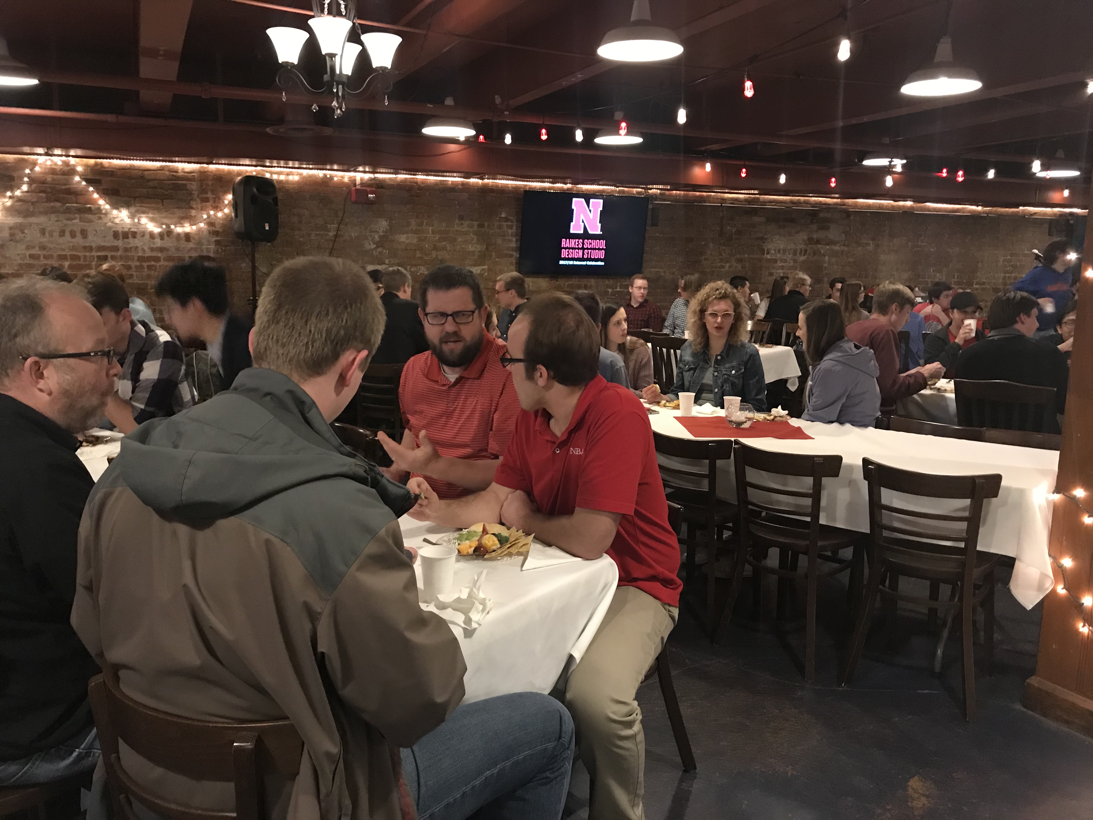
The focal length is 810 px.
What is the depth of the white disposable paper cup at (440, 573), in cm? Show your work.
Endpoints: (429, 545), (429, 601)
True size ≈ 12.8 cm
Apparent size = 601 − 545 = 56 px
Depth = focal length × true size / apparent size = 810 × 12.8 / 56 = 185.1 cm
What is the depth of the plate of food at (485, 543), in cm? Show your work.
Endpoints: (448, 539), (531, 543)
True size ≈ 21.3 cm
Apparent size = √((531 − 448)² + (543 − 539)²) = 83 px
Depth = focal length × true size / apparent size = 810 × 21.3 / 83 = 207.9 cm
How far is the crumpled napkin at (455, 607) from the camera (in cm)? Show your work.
Endpoints: (420, 606), (486, 572)
True size ≈ 16.2 cm
Apparent size = √((486 − 420)² + (606 − 572)²) = 74 px
Depth = focal length × true size / apparent size = 810 × 16.2 / 74 = 177.3 cm
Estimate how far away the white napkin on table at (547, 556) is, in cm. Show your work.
Endpoints: (533, 539), (580, 559)
True size ≈ 13.4 cm
Apparent size = √((580 − 533)² + (559 − 539)²) = 51 px
Depth = focal length × true size / apparent size = 810 × 13.4 / 51 = 212.8 cm
